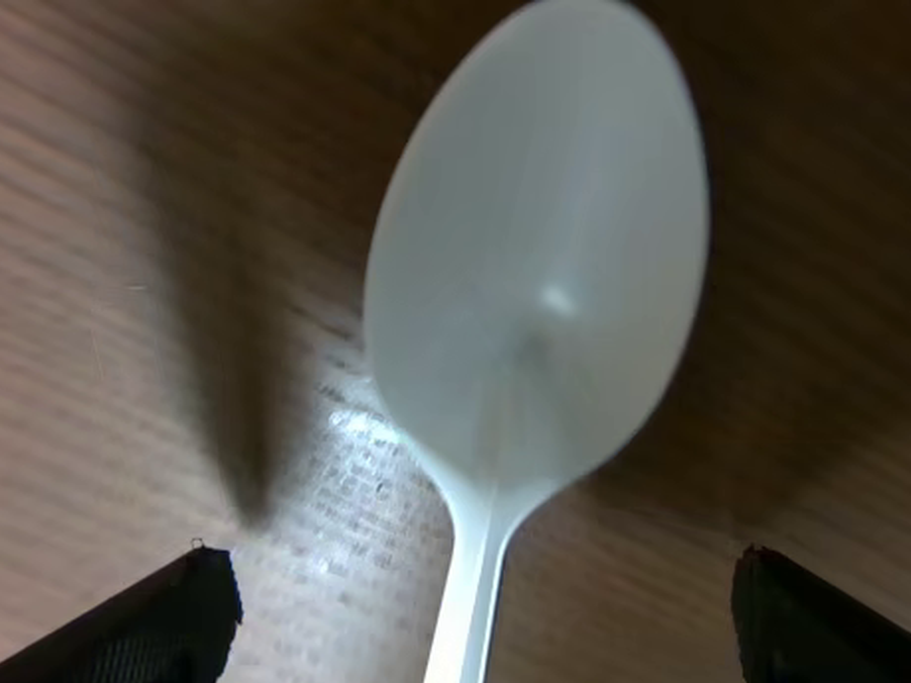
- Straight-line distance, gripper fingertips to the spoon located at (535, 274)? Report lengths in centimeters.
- Roughly 4.8 cm
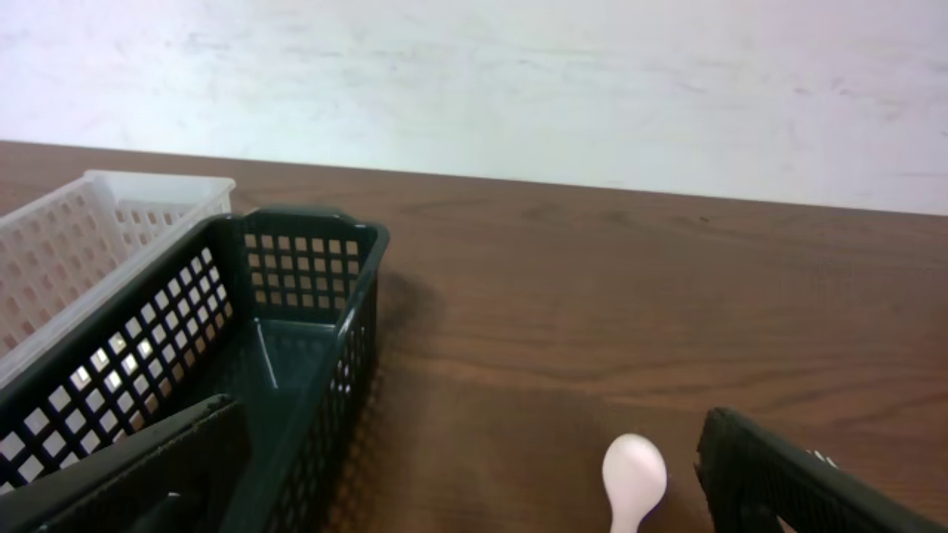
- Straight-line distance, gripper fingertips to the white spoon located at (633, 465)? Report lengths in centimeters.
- Roughly 18.3 cm
